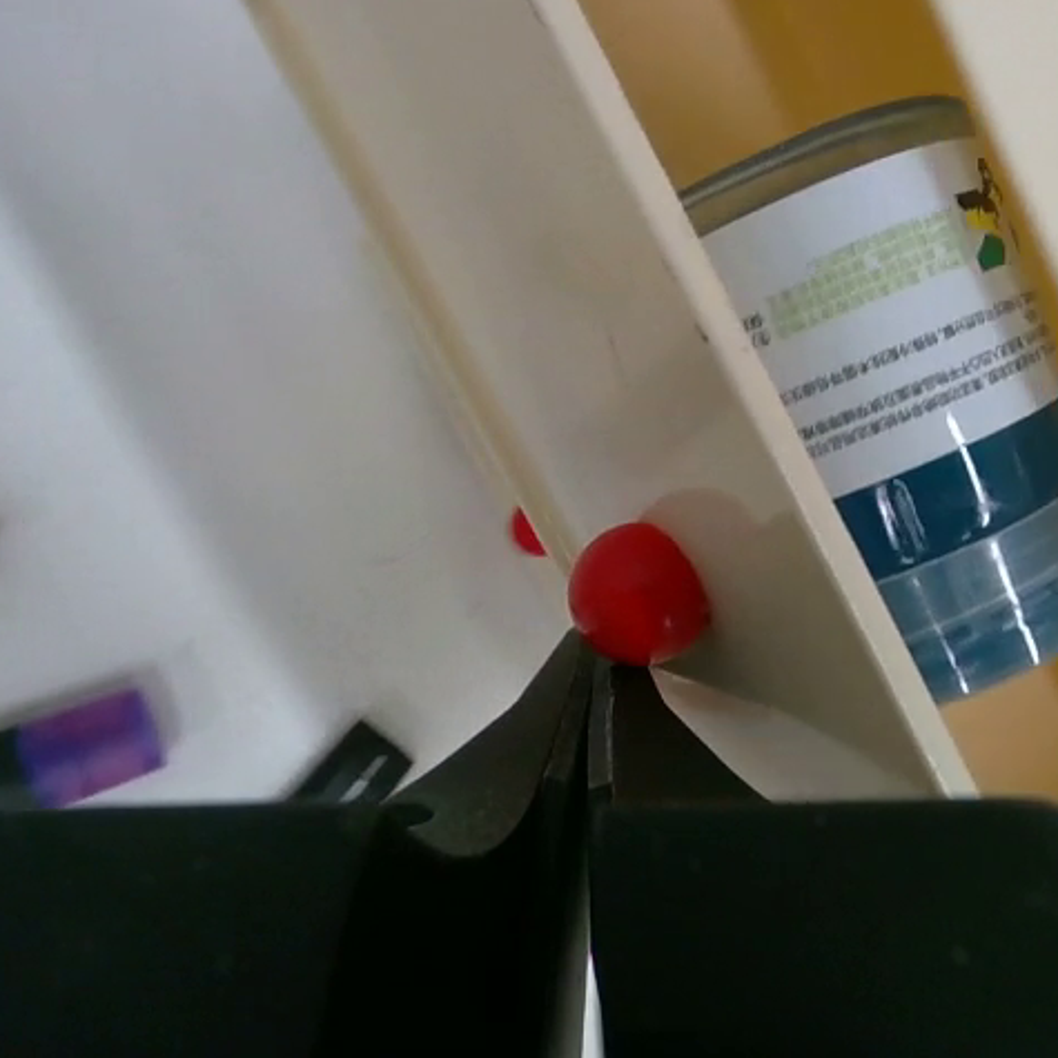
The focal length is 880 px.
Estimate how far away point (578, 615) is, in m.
0.119
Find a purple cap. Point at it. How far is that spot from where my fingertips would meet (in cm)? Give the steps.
Where the fingertips would meet: pixel (601, 643), depth: about 14.9 cm
Purple cap: pixel (101, 745), depth: about 24.9 cm
Ahead = object depth - fingertip depth = 24.9 - 14.9 = 10.0 cm
Right of the fingertips: about -14.6 cm
Down from the fingertips: about 4.2 cm
Straight-line distance = sqrt(ahead^2 + right^2 + down^2) = sqrt(10.0^2 + (-14.6)^2 + 4.2^2) = 18.2 cm
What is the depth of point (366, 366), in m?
0.302
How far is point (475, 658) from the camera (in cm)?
31.0
